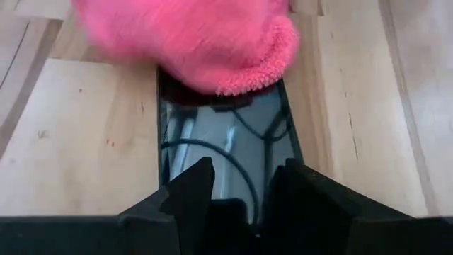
**Tell me the sideways distance I'd have to cover to line up with the microfiber cloth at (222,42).**
left 1.3 centimeters

**gripper pushed 1 centimeter where it points... still short of the microfiber cloth?
A. No
B. Yes**
B

**In the picture from the camera on the wrist, what's the up/down difference between the microfiber cloth and the gripper's direction line?
A. down 5.7 centimeters
B. up 5.7 centimeters**
B

